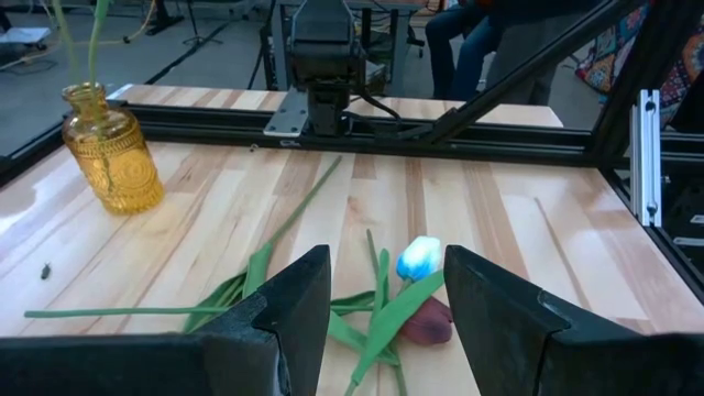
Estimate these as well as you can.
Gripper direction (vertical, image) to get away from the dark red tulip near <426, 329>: up.
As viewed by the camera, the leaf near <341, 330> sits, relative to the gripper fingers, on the left.
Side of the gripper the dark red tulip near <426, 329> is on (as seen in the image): right
